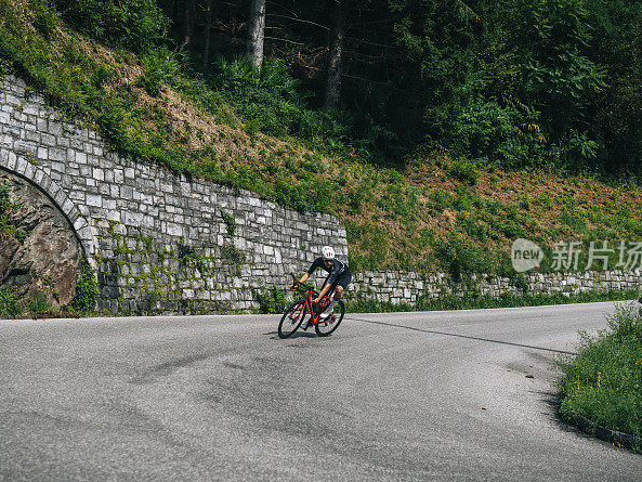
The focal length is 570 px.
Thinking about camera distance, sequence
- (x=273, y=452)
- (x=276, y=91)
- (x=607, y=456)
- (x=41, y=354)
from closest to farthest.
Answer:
(x=273, y=452) < (x=607, y=456) < (x=41, y=354) < (x=276, y=91)

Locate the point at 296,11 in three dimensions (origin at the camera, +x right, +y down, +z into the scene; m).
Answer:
(-1.18, -10.81, 27.10)

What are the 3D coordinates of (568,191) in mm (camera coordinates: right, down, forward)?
(14510, -2902, 33467)

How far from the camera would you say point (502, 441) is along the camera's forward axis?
582cm

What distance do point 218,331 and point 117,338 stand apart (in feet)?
7.26

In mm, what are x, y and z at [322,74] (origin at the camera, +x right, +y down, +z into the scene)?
(49, -8292, 28561)

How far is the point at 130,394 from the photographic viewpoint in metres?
5.96

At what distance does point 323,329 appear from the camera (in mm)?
12697

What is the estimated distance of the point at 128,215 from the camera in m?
14.2

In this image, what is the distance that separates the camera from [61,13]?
16665 millimetres

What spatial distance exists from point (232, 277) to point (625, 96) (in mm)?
30834

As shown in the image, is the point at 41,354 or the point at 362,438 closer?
the point at 362,438

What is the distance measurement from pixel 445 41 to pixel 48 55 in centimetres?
1652

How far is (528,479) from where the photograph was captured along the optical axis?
4.64m

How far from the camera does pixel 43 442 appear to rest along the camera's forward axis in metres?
4.27

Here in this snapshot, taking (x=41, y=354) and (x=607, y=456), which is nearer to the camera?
(x=607, y=456)

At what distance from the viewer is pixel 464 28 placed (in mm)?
25115

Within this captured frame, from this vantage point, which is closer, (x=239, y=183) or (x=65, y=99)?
(x=65, y=99)

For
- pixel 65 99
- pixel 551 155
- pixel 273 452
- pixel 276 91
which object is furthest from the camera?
pixel 551 155

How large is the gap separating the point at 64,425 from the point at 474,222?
23190 mm

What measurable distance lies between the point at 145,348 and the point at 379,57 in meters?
21.0

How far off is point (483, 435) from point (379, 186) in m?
19.0

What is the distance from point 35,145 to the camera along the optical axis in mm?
12753
